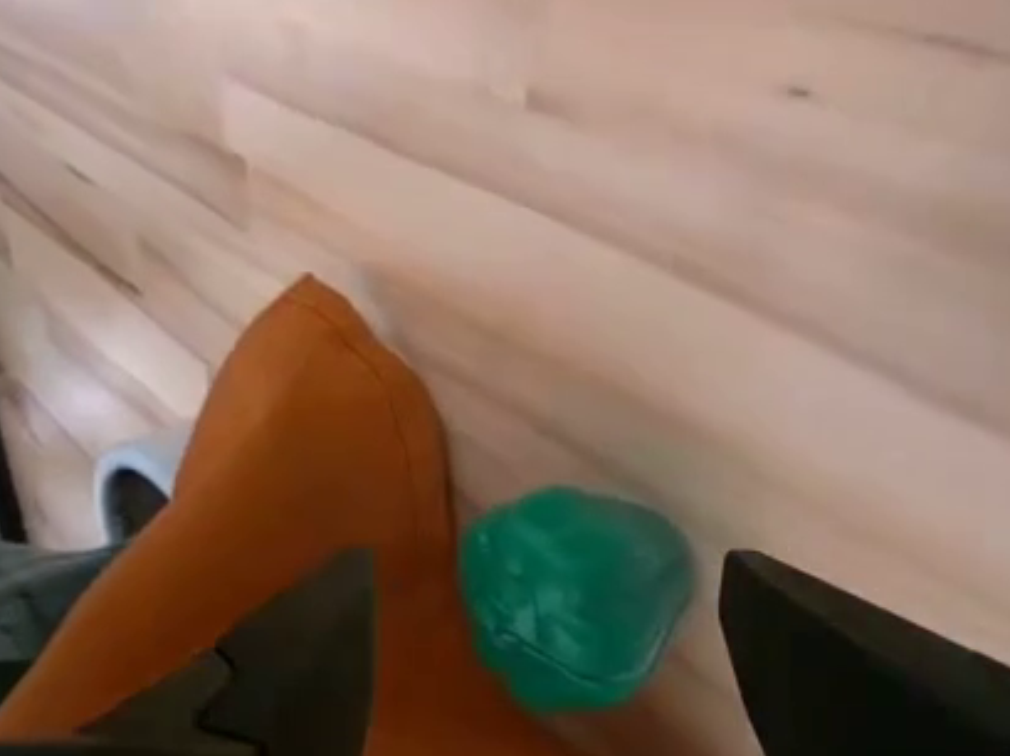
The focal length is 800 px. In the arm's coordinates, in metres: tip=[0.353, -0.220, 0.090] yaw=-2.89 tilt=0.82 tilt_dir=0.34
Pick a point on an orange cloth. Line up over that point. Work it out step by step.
Orange cloth: at (314, 468)
Spot straight below the gripper: (832, 421)
Gap right in the picture ≈ -0.103 m
Gap up in the picture ≈ -0.027 m
Picture right, in the arm's axes = (cos(yaw), sin(yaw)) = (cos(-2.89), sin(-2.89)) = (-0.969, -0.249)
Picture up, in the arm's axes = (-sin(yaw), cos(yaw)) = (0.249, -0.969)
Move = gap right × picture right + gap up × picture up = -0.103 × (-0.969, -0.249) + (-0.027) × (0.249, -0.969) = (0.093, 0.052) m
Goal = tip + move = (0.353, -0.220) + (0.093, 0.052) = (0.446, -0.168) m
Distance to move = √(0.093² + 0.052²) = 0.107 m
Lined up to begin with (within 0.02 m)? 0.107 ≥ 0.02, so no
